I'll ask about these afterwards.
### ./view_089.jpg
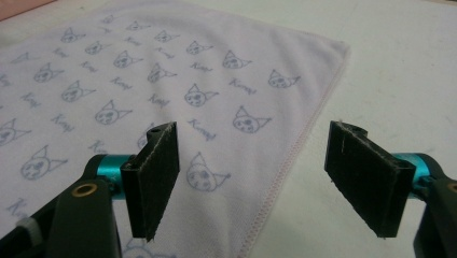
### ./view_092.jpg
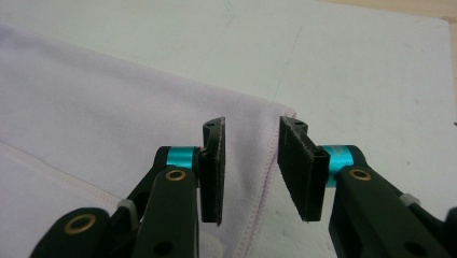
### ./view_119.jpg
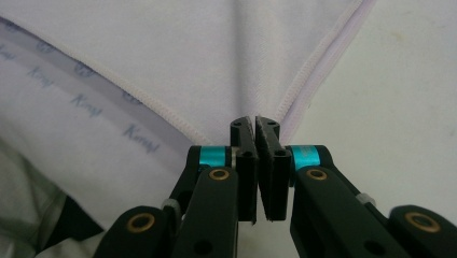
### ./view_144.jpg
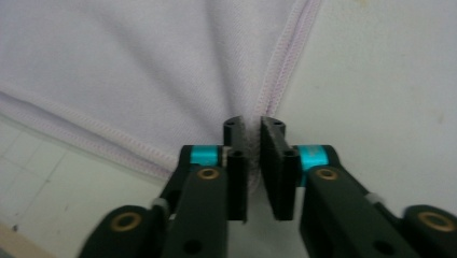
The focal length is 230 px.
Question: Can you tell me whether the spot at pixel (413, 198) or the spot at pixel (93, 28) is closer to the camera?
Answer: Comparing the spot at pixel (413, 198) and the spot at pixel (93, 28), the smaller distance from the camera belongs to the spot at pixel (413, 198).

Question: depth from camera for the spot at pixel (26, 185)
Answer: The camera is separated from the spot at pixel (26, 185) by 124 millimetres.

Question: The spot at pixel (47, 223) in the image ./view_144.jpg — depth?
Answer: The distance between the camera and the spot at pixel (47, 223) in the image ./view_144.jpg comes out to 113 millimetres.

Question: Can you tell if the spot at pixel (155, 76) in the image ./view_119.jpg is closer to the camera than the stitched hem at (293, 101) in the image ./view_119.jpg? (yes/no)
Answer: no

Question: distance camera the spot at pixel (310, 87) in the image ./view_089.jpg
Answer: The estimated depth of the spot at pixel (310, 87) in the image ./view_089.jpg from the camera is 210 millimetres.

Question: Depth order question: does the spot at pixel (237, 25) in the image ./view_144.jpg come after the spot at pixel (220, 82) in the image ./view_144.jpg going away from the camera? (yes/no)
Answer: yes

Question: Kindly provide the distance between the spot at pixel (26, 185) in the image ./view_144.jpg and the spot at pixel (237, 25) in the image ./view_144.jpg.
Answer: The Euclidean distance from the spot at pixel (26, 185) in the image ./view_144.jpg to the spot at pixel (237, 25) in the image ./view_144.jpg measures 149 millimetres.

